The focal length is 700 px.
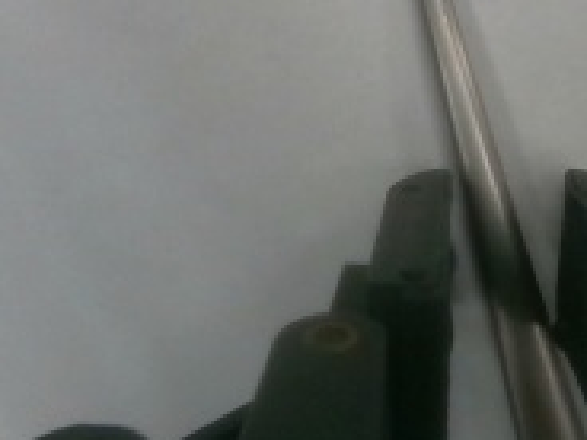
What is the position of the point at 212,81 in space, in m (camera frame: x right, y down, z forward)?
(-0.013, -0.023, 0.117)

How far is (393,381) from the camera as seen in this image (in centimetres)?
7.2

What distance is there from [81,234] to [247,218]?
0.028 metres

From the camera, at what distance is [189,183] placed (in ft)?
0.395

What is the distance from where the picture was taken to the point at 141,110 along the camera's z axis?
120 mm

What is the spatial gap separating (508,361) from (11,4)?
0.097m

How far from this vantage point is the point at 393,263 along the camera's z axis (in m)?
0.073

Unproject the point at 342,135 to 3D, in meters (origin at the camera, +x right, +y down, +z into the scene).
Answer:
(0.008, -0.014, 0.113)

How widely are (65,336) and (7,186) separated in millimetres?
27

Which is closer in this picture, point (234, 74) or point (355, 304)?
point (355, 304)

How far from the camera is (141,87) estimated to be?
0.393 feet

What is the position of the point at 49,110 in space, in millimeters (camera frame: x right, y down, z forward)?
(-39, -18, 124)

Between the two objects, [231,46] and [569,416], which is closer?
[569,416]

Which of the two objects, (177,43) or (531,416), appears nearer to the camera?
(531,416)

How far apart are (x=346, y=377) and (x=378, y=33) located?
0.064 metres

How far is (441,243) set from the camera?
0.076 metres

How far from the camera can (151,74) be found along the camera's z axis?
11.9 cm

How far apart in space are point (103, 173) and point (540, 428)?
80 mm

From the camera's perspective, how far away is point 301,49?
0.112 meters

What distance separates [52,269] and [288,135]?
4.6 centimetres

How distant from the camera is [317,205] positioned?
11.5 centimetres
